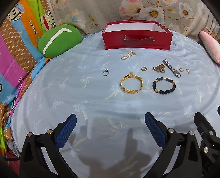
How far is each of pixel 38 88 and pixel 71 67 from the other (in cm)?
18.8

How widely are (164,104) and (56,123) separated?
26.2cm

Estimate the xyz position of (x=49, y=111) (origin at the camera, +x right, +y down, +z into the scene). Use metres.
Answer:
(-0.179, 0.066, 0.197)

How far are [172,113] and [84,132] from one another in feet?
0.625

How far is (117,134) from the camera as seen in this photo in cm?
14.1

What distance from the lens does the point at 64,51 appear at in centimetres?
49.6

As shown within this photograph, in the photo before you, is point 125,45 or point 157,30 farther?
point 157,30

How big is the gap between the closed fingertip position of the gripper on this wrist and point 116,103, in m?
0.056

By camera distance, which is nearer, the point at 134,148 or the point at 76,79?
the point at 134,148

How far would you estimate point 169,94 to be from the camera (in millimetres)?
171

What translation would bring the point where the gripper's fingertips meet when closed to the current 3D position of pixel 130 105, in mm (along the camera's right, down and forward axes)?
(44, 1, 44)

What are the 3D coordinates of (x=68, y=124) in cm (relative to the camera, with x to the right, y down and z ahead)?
(-4.9, 4.1, 8.4)

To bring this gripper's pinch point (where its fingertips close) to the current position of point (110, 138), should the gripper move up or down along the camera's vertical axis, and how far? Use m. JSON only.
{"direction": "down", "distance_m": 0.057}

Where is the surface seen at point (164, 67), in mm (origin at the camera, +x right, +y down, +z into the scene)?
(160, -64, 207)

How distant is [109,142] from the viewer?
0.133 m

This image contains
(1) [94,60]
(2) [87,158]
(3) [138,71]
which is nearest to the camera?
(2) [87,158]

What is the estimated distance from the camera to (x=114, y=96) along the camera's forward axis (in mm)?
197

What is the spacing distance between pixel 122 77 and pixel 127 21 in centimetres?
45.1

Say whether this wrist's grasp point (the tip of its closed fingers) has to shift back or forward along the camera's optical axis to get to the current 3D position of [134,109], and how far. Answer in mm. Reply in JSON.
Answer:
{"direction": "forward", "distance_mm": 36}

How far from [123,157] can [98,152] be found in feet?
0.155

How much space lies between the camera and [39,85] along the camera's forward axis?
0.960 feet

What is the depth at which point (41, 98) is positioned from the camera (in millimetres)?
236

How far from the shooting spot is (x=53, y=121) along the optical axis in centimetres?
17.4

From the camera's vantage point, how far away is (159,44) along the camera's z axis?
0.303 meters

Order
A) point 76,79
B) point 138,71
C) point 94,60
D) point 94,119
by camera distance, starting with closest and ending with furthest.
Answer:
1. point 94,119
2. point 138,71
3. point 76,79
4. point 94,60

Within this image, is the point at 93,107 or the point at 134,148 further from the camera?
the point at 93,107

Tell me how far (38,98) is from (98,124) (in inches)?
10.70
